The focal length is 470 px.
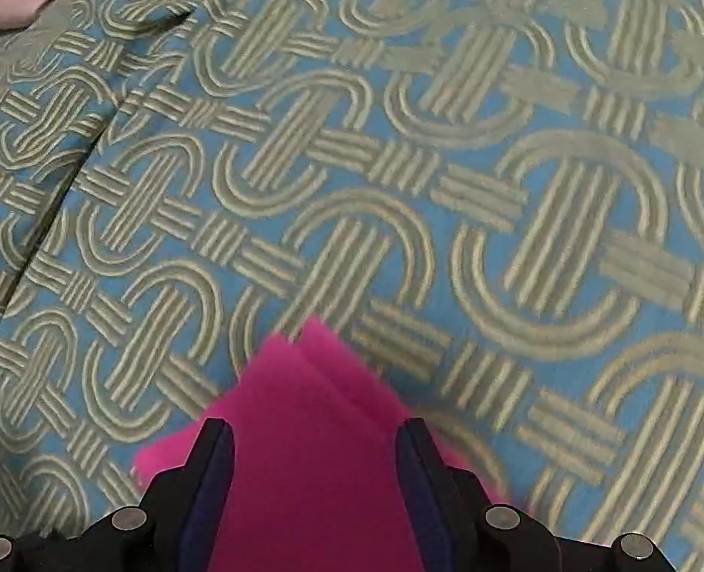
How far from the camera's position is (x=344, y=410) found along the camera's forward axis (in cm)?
16.7

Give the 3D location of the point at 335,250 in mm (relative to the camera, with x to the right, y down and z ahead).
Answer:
(-7, -15, 199)

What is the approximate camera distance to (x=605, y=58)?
180 mm

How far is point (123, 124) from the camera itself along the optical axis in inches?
10.24

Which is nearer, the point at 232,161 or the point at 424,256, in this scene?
the point at 424,256

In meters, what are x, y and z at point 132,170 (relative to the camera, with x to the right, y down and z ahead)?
(-0.130, -0.071, 0.252)

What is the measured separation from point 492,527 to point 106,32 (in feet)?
1.148

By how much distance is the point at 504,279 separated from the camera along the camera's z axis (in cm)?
16.8

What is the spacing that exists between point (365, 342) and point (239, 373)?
0.189 ft

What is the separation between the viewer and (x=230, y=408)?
0.593ft

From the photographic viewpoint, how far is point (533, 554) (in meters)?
0.067

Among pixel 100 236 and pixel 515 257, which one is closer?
pixel 515 257

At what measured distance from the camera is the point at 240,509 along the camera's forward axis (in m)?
0.164

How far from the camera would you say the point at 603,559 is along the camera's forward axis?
2.68 inches

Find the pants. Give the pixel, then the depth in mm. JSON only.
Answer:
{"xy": [313, 536], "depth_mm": 153}

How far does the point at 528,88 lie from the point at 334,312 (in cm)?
13.4

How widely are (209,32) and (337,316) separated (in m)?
0.216

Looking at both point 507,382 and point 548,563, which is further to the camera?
point 507,382
